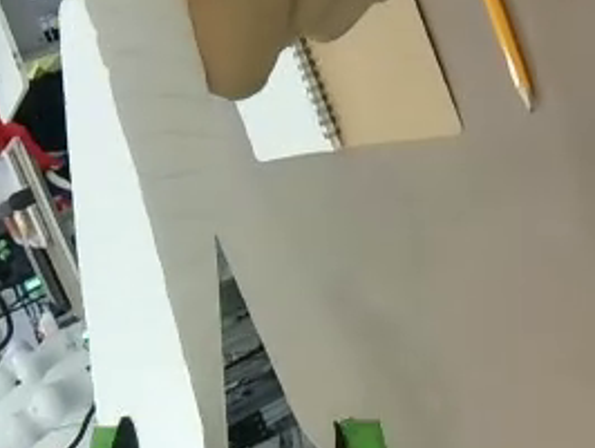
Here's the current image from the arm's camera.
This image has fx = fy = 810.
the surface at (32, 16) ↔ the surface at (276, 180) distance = 47.5 in
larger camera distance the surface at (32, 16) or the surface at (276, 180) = the surface at (32, 16)
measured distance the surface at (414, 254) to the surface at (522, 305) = 4.1 in
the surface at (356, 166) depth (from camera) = 22.4 in
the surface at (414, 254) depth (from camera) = 21.6 in
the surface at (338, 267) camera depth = 26.0 in
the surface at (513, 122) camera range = 16.0 in
